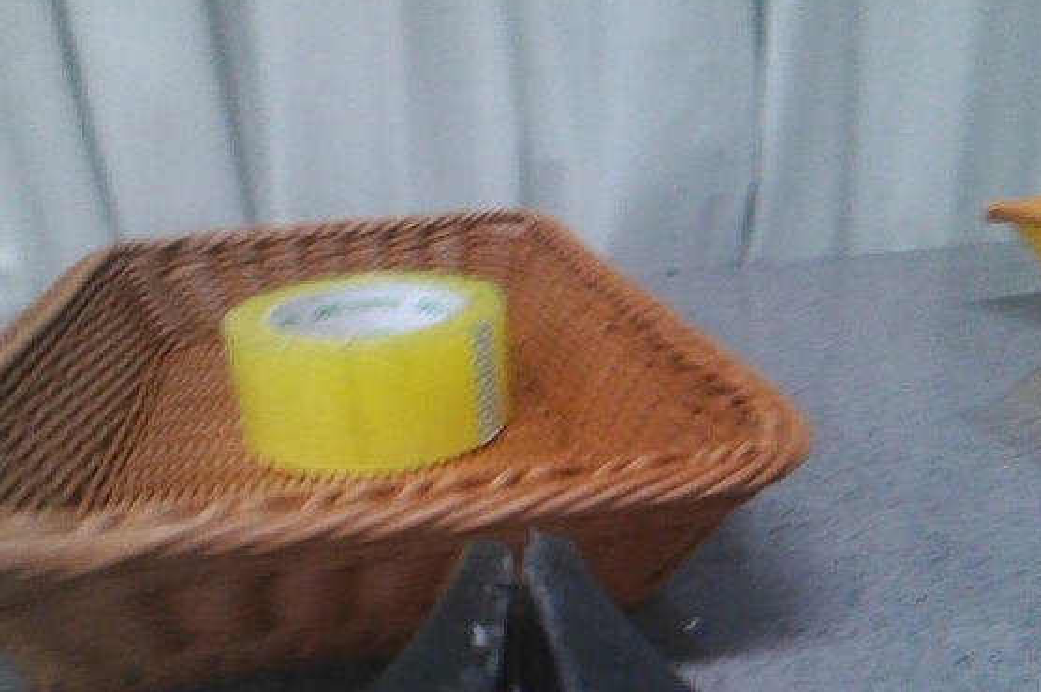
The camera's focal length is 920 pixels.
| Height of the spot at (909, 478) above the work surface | 0.0 centimetres. |
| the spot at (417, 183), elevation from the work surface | 6.6 centimetres. |
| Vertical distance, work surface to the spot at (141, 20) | 16.7 centimetres. |
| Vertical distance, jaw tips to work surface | 9.0 centimetres. |
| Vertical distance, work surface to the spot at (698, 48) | 14.5 centimetres. |
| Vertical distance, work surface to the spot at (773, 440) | 6.6 centimetres. |
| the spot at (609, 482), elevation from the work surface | 6.5 centimetres. |
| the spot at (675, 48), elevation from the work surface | 14.6 centimetres. |
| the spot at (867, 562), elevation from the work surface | 0.0 centimetres. |
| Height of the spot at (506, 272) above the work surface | 3.8 centimetres. |
